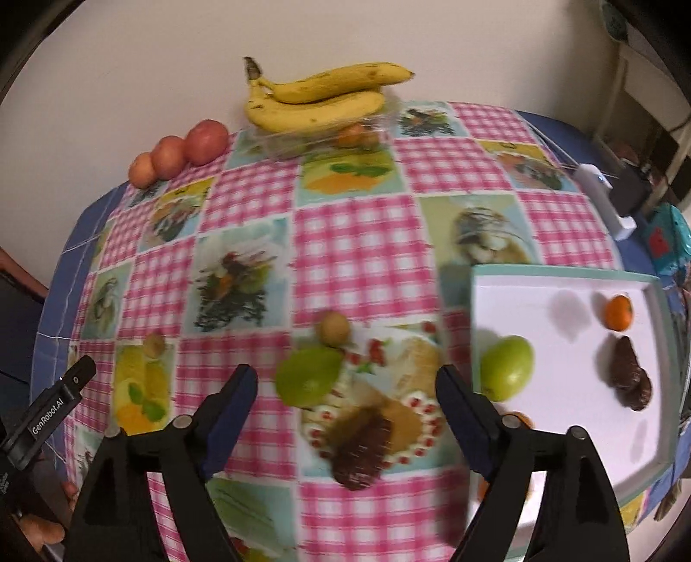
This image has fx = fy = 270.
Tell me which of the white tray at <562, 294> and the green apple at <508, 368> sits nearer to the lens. I'd say the green apple.
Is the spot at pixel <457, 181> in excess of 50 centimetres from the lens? No
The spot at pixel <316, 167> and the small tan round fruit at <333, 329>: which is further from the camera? Farther: the spot at pixel <316, 167>
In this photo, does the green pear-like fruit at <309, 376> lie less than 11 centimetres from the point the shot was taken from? No
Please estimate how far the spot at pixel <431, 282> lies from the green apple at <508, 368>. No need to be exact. Estimated: 10 centimetres.
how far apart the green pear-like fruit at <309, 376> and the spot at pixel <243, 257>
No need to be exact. 14 centimetres
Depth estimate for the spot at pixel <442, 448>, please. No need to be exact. 16 centimetres, roughly.
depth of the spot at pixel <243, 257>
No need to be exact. About 25 centimetres.
